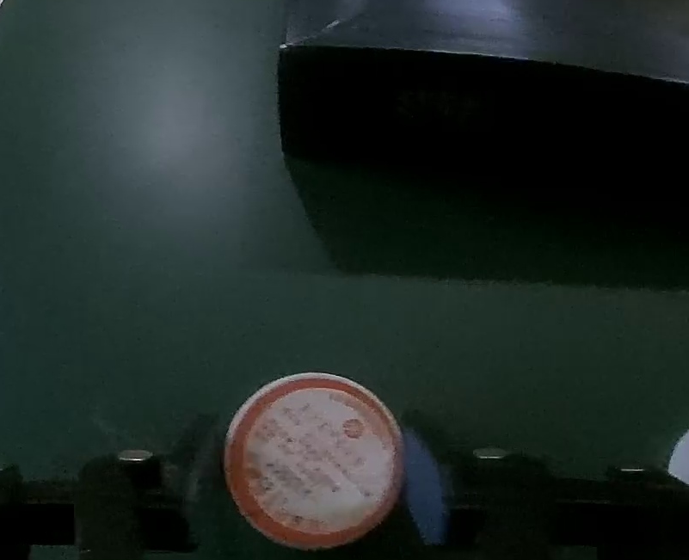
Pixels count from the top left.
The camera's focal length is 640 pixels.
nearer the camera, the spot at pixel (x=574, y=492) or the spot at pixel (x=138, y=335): spot at pixel (x=574, y=492)
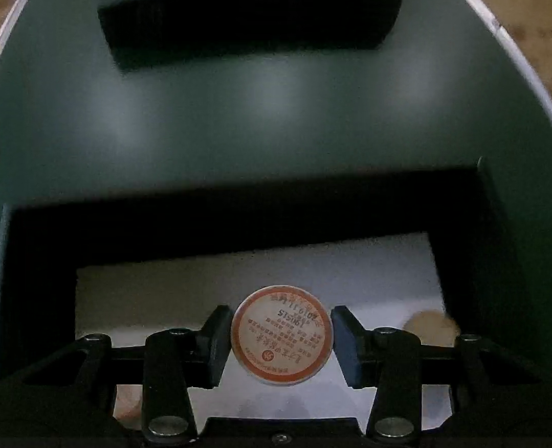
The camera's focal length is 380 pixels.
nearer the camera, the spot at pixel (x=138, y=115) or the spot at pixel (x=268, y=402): spot at pixel (x=268, y=402)
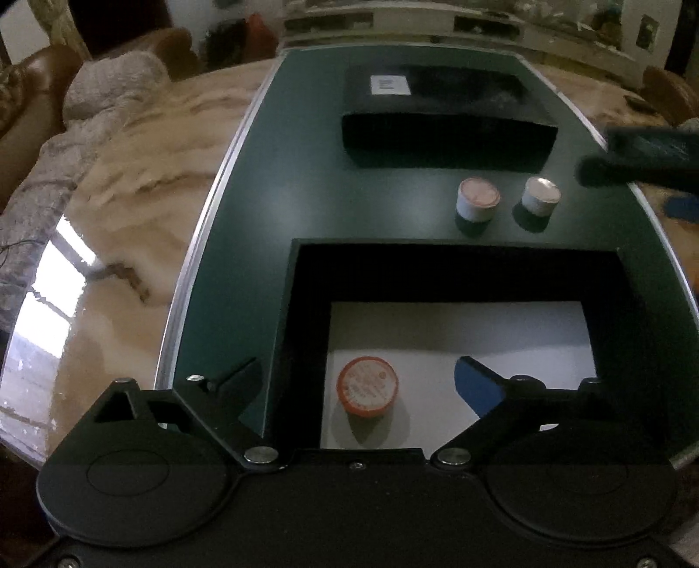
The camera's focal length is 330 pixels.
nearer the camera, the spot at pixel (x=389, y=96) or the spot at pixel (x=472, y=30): spot at pixel (x=389, y=96)
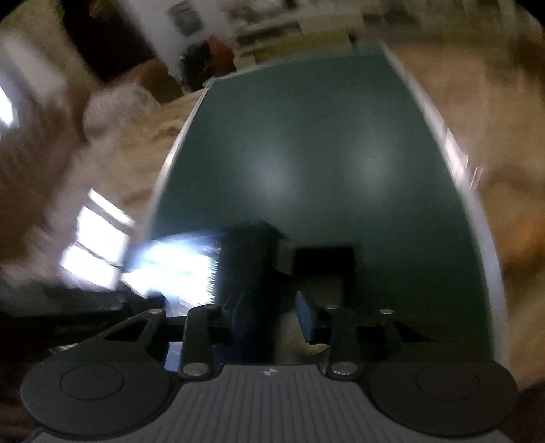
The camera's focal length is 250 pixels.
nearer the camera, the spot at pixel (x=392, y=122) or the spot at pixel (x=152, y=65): spot at pixel (x=392, y=122)
